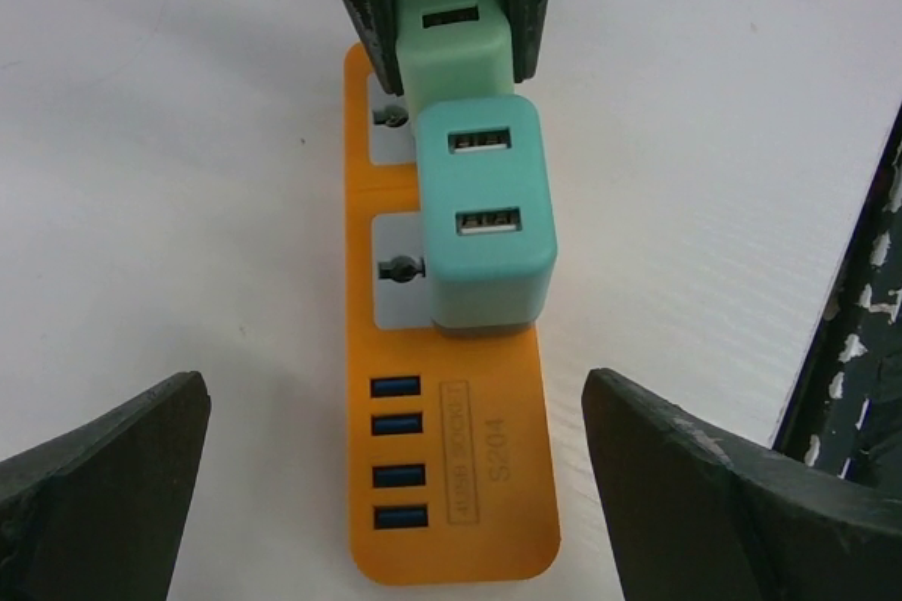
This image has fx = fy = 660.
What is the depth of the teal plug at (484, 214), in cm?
12.7
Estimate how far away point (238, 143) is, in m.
0.23
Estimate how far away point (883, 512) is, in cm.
7.3
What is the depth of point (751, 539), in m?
0.08
